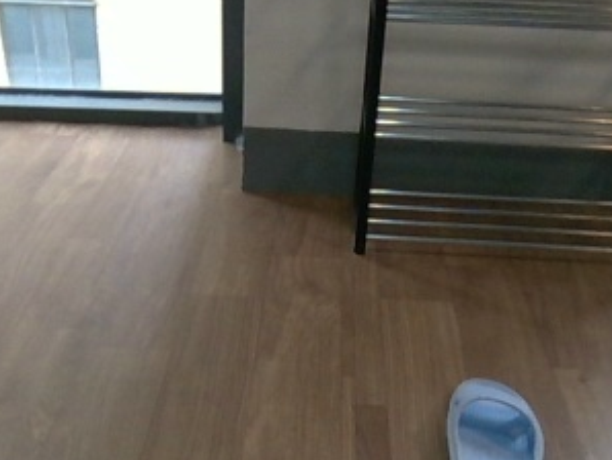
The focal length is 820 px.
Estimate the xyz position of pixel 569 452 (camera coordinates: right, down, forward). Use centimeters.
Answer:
(28.5, 24.0, 87.0)

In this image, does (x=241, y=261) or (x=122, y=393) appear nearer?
(x=122, y=393)

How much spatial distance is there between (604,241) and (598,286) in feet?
0.536

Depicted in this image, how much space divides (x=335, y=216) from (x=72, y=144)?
1.977 feet

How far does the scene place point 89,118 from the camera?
5.869 feet

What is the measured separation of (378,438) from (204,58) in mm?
1211

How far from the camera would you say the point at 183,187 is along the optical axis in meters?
1.461

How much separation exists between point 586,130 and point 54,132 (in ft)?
3.383

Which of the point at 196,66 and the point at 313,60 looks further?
the point at 196,66

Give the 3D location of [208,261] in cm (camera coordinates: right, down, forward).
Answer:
(-14.5, 4.8, 122.1)

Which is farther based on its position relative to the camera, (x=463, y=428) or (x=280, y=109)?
(x=280, y=109)

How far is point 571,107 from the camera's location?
53.29 inches

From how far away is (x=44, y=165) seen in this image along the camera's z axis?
154.5 cm

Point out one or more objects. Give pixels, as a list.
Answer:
- shoe rack (549, 56)

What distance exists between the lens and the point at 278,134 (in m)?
1.389

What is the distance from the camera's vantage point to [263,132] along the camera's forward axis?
139.0 centimetres

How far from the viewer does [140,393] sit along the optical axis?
93.3 cm

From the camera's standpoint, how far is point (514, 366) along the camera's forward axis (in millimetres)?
1007
